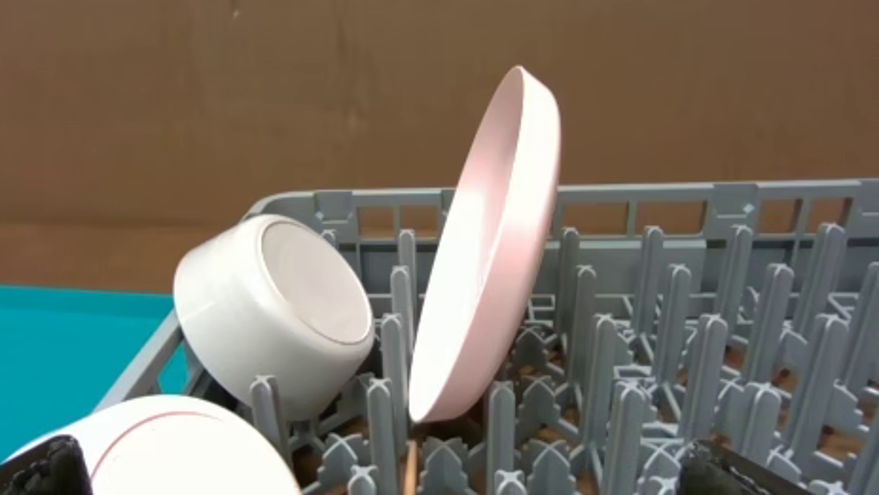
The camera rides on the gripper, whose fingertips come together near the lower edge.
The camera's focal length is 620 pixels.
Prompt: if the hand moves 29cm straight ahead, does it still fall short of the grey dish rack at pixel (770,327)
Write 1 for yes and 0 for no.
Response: 0

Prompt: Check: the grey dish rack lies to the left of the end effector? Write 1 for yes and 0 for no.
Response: 0

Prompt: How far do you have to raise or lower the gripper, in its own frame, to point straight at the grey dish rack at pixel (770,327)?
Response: 11.7cm down

